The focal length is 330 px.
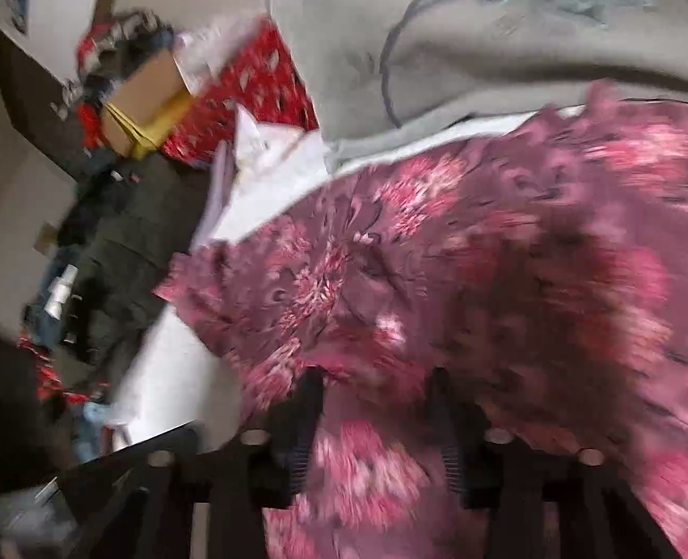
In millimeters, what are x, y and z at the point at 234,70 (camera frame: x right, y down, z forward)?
(-211, -389, 490)

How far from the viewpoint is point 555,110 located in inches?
5.57

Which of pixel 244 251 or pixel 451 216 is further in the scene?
pixel 244 251

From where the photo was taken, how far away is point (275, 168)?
0.48 meters

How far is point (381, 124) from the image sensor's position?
27.8 centimetres

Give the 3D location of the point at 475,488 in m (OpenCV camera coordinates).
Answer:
(0.032, 0.053, 0.064)

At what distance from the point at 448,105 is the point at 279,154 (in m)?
0.34

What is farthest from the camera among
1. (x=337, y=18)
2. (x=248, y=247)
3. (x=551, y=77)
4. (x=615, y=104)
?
(x=248, y=247)

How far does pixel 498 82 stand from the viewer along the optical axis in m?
0.20

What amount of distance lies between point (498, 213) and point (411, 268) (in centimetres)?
5.6

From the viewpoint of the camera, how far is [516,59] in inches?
6.59

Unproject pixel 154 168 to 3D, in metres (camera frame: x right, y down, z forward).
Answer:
(-0.371, -0.215, 0.525)

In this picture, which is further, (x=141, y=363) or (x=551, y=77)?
(x=141, y=363)

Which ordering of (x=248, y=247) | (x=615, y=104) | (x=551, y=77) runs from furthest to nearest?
(x=248, y=247)
(x=551, y=77)
(x=615, y=104)

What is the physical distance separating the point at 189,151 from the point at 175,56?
12.30 inches

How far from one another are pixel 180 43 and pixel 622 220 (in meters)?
1.04

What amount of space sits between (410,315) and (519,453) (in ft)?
0.33

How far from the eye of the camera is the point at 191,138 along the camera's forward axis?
704 mm

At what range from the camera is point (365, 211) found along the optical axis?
22.3 cm

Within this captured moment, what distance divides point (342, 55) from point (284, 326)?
23.4 cm

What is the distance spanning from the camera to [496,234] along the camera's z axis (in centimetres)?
14.6

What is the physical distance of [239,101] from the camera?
0.53 meters

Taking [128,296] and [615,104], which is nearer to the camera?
[615,104]
